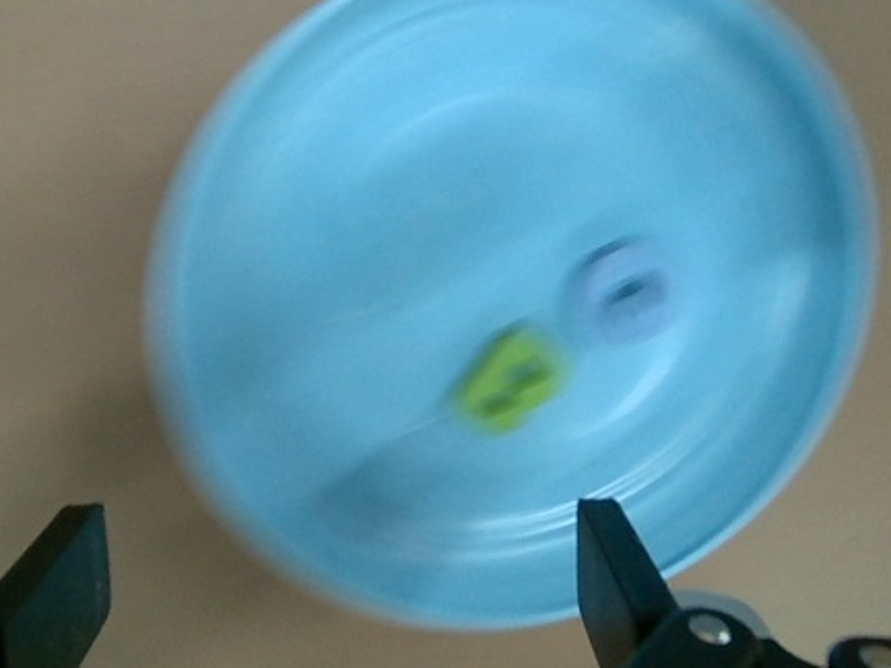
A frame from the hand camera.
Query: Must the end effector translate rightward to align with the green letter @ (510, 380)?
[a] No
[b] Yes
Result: [b]
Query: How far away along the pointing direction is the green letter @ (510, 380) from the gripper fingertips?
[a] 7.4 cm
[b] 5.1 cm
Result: [a]
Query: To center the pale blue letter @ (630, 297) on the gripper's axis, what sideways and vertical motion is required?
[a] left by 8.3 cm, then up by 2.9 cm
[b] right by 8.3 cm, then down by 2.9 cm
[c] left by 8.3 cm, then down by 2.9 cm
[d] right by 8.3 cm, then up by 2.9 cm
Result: [d]
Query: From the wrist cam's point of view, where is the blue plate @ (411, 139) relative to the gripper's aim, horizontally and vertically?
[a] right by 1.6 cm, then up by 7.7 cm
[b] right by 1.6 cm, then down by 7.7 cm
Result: [a]
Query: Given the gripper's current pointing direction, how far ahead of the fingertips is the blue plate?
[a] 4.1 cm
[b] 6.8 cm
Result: [b]
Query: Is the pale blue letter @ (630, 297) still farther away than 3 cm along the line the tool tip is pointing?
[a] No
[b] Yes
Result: [b]
